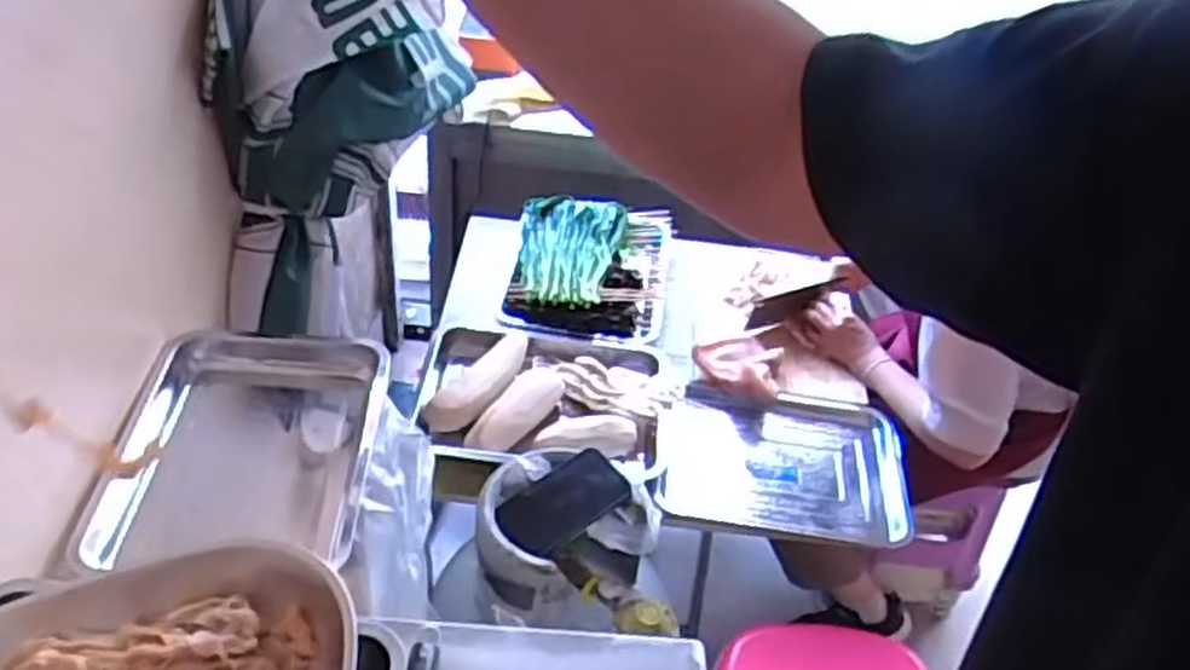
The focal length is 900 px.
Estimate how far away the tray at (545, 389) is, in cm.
130.2
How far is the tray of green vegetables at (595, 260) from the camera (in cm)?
149.1
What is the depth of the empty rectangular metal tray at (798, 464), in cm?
129.7
